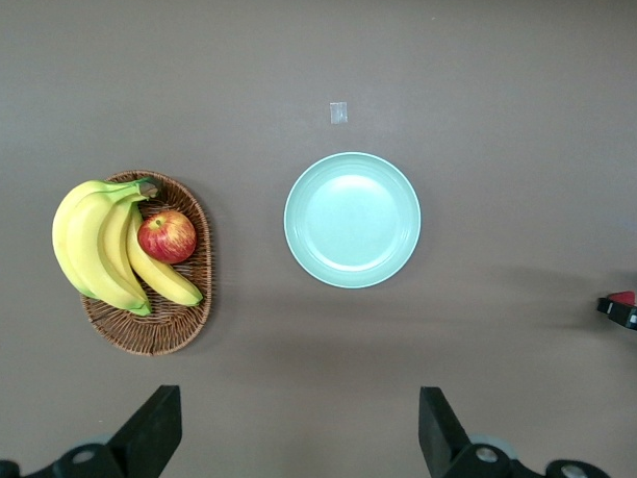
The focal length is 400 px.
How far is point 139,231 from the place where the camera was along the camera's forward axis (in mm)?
579

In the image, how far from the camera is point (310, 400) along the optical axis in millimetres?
641

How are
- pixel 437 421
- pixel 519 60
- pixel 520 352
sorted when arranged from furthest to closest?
pixel 520 352, pixel 519 60, pixel 437 421

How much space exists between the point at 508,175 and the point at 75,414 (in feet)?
2.600

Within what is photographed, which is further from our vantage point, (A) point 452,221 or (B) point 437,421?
(A) point 452,221

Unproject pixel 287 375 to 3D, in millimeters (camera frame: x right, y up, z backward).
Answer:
(-49, -217, -640)

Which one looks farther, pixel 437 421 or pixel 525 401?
pixel 525 401

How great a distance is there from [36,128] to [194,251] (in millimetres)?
313

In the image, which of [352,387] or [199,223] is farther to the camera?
[352,387]

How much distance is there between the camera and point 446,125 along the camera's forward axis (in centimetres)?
58.8

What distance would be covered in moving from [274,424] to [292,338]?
14.7 centimetres

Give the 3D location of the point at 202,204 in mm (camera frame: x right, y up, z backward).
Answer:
(-178, 53, -624)

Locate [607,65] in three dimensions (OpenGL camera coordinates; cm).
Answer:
(41.2, 24.8, -56.4)

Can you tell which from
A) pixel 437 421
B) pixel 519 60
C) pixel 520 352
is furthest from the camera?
pixel 520 352

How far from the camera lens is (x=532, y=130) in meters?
0.580

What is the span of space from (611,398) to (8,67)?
105.7cm

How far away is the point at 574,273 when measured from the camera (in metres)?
0.594

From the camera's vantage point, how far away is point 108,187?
536mm

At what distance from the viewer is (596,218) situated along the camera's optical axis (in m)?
0.584

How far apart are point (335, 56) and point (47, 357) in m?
0.666

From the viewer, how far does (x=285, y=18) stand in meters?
0.590

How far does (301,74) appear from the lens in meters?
0.596

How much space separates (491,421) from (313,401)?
0.283 meters
